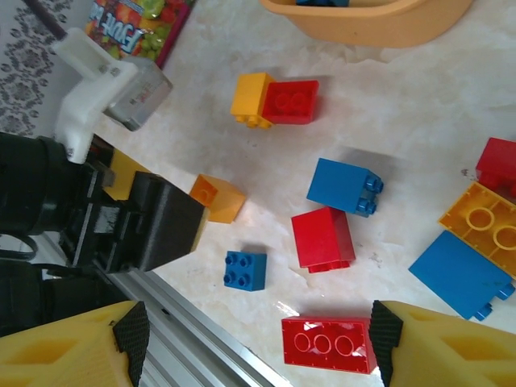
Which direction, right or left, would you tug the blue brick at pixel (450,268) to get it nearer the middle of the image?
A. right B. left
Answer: B
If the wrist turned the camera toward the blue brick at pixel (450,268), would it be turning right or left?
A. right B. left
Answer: A
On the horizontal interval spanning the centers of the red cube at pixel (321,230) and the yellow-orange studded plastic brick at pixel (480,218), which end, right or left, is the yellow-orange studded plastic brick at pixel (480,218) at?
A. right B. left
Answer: A
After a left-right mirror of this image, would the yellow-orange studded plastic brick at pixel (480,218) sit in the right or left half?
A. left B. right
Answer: A
